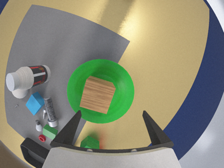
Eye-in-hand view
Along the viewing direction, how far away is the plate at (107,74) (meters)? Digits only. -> 0.207
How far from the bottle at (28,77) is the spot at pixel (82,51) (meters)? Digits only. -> 0.130
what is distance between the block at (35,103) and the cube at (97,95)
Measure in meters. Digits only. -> 0.181
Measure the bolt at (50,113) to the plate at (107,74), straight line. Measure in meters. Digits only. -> 0.180
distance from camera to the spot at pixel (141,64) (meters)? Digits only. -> 0.216
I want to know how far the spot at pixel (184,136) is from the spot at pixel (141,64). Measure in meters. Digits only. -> 2.850
